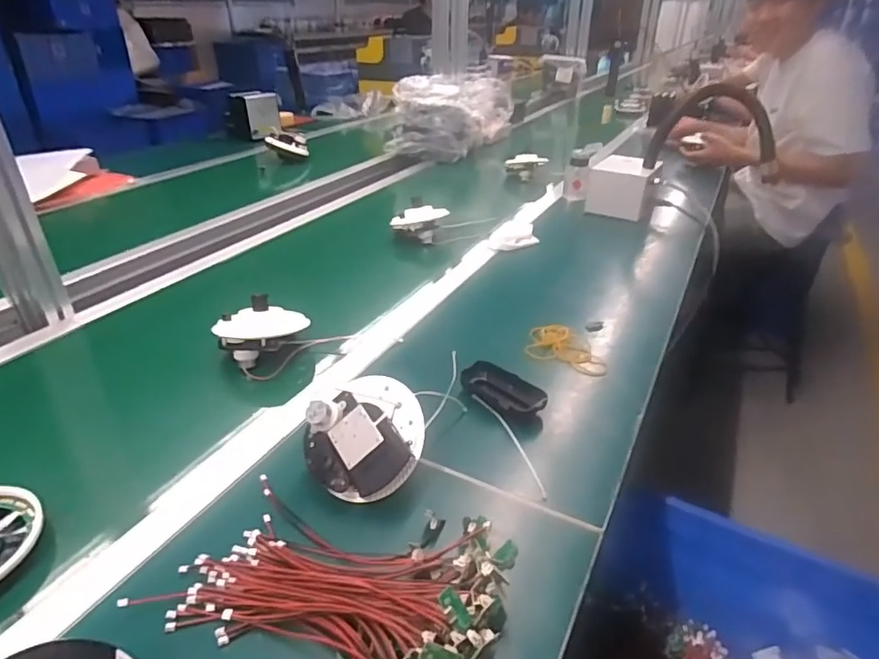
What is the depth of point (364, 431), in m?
0.53
